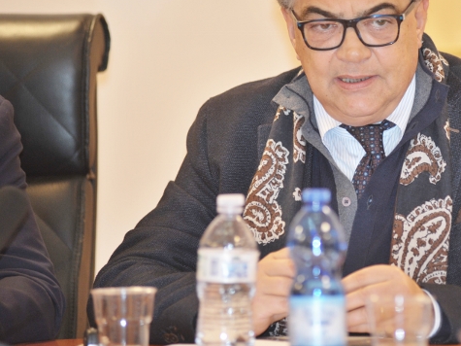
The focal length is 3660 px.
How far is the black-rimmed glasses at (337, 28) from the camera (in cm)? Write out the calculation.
Endpoints: (296, 24), (414, 3)
True span: about 15.1 cm
Span in pixels = sqrt((414 - 296)^2 + (24 - 3)^2) = 120 px
Distance = focal length * true span / span in pixels = 3660 * 15.1 / 120 = 460.6 cm
